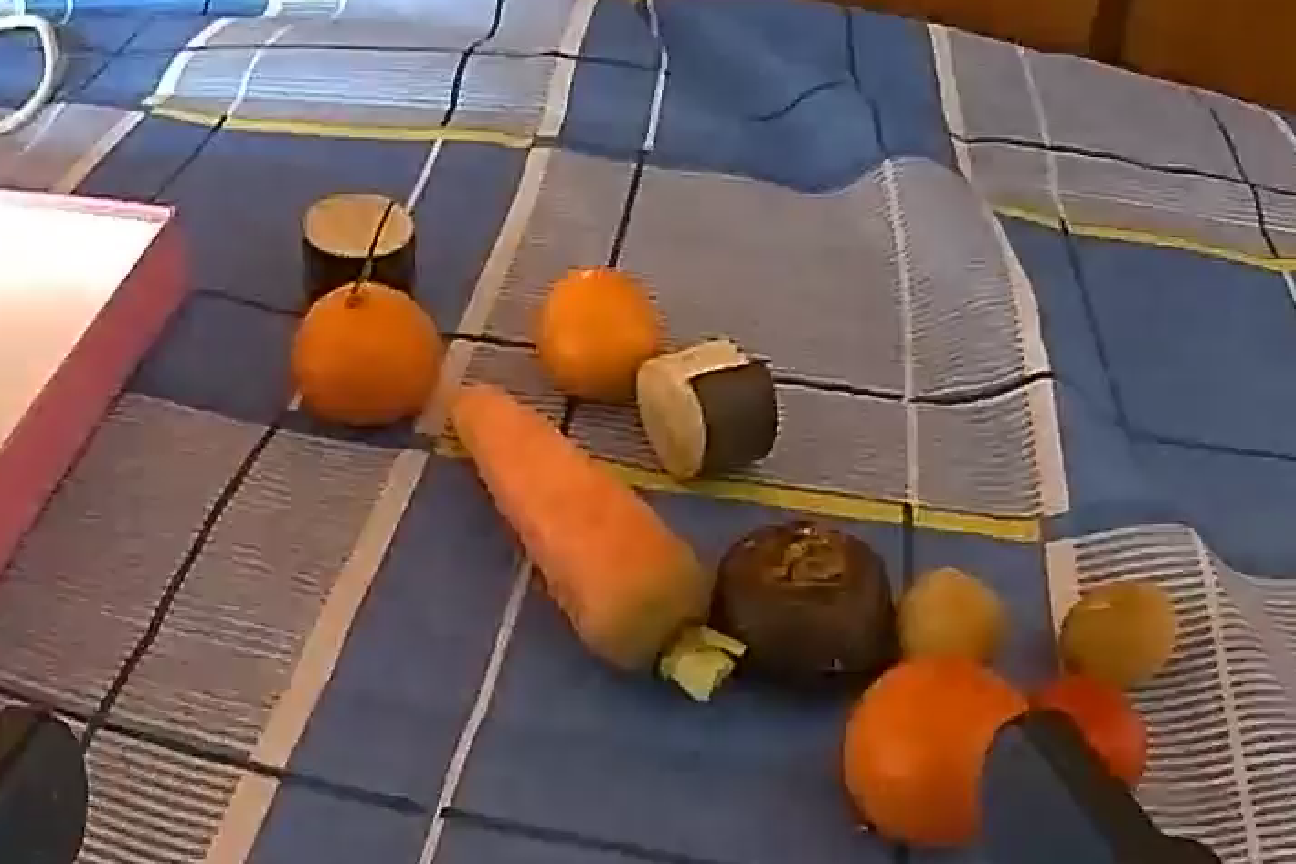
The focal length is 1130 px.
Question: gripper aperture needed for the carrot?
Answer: 2.3 centimeters.

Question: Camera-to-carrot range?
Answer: 20.2 centimeters.

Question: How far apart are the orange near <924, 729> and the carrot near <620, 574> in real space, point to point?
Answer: 6.2 centimeters.

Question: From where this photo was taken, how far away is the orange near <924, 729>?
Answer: 17.2 centimeters.

